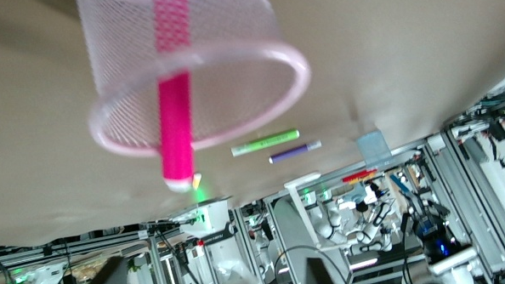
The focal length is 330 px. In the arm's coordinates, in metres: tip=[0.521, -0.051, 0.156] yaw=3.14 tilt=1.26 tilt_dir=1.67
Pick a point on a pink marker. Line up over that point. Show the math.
Pink marker: at (172, 27)
Where the gripper would land: (135, 7)
Error right in the image ≈ 0.018 m
Error up in the image ≈ 0.084 m (measured in the arm's xy plane; from this camera angle, the point appears below the landing spot)
Image right, in the arm's axes = (cos(yaw), sin(yaw)) = (cos(3.14), sin(3.14)) = (-1.000, 0.002)
Image up, in the arm's axes = (-sin(yaw), cos(yaw)) = (-0.002, -1.000)
Move = error right × image right + error up × image up = 0.018 × (-1.000, 0.002) + 0.084 × (-0.002, -1.000) = (-0.018, -0.084) m
New position = tip + move = (0.521, -0.051) + (-0.018, -0.084) = (0.503, -0.135) m
Length of the move = √((-0.018)² + (-0.084)²) = 0.086 m
Already lined up (within 0.02 m)? 0.086 ≥ 0.02, so no
